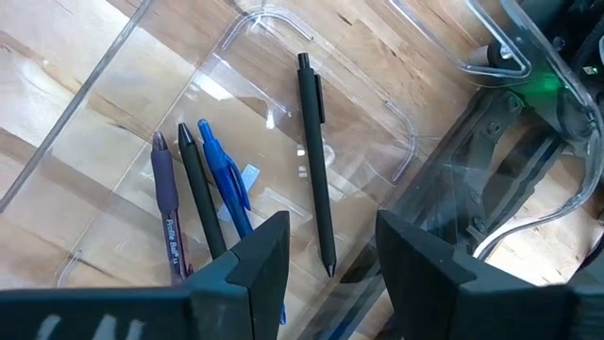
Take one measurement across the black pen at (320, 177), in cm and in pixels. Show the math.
Physical span ~ 14.9 cm
Edges: (306, 53), (332, 275)
Span in the image = sqrt((332 - 306)**2 + (275 - 53)**2) = 224 px
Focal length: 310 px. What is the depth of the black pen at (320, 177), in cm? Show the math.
Distance = focal length * physical span / span in the image = 310 * 14.9 / 224 = 20.6 cm
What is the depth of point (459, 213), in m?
0.21
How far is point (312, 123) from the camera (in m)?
0.19
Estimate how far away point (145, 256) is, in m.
0.19
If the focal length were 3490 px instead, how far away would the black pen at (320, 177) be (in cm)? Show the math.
Distance = focal length * physical span / span in the image = 3490 * 14.9 / 224 = 232.1 cm
